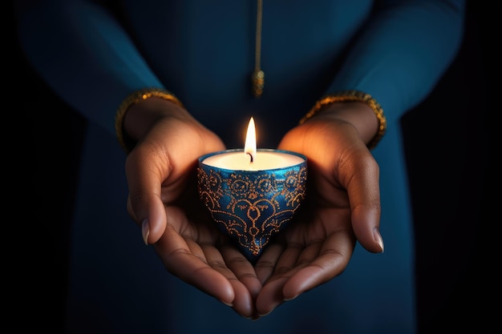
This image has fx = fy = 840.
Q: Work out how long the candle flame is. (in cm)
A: 2.9 cm
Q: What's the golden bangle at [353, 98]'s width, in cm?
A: 5.2 cm
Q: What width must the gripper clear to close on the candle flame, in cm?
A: 0.7 cm
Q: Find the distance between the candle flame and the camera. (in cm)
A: 53.3 cm
